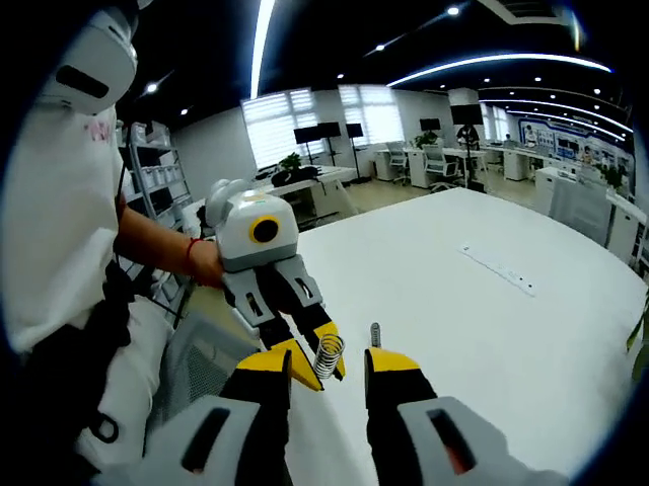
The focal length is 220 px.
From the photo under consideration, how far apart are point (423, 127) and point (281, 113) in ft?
12.215

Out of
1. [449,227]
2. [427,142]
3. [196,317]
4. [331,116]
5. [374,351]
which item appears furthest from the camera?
[331,116]

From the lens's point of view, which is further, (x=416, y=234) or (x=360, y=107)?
(x=360, y=107)

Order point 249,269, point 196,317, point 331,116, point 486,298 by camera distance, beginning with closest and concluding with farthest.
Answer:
point 249,269
point 196,317
point 486,298
point 331,116

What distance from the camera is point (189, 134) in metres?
3.372

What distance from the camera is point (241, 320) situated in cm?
16.3

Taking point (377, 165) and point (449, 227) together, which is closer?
point (449, 227)

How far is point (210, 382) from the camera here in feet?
0.844

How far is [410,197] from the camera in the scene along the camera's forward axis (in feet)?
11.083

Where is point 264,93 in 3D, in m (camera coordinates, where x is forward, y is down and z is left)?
(3.605, -3.462, 1.414)

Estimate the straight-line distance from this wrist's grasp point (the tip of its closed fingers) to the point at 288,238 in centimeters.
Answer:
11.5

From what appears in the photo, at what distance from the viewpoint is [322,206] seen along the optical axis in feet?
10.346

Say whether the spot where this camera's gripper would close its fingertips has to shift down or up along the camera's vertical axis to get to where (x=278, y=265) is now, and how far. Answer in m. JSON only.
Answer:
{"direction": "up", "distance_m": 0.047}

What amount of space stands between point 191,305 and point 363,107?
5.310 m

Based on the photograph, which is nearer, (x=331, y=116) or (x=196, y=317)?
(x=196, y=317)

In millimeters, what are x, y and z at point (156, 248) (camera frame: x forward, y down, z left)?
(240, -4, 252)

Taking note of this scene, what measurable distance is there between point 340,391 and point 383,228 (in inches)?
23.89

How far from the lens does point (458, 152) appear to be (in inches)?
111.86

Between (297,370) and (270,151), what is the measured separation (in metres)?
4.781

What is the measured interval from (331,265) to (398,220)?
1.225 feet

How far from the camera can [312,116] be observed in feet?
13.618

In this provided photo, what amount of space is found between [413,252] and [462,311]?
26.2 centimetres

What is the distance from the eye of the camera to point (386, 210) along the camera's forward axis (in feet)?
3.072

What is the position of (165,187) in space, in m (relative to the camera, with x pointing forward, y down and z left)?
(2.116, -0.829, 2.133)

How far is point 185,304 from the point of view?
1.910 m

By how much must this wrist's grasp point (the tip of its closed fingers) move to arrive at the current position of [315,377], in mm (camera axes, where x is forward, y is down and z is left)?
(15, 33, 14)

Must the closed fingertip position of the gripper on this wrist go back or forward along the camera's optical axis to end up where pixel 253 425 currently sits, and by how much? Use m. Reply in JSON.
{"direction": "back", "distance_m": 0.080}
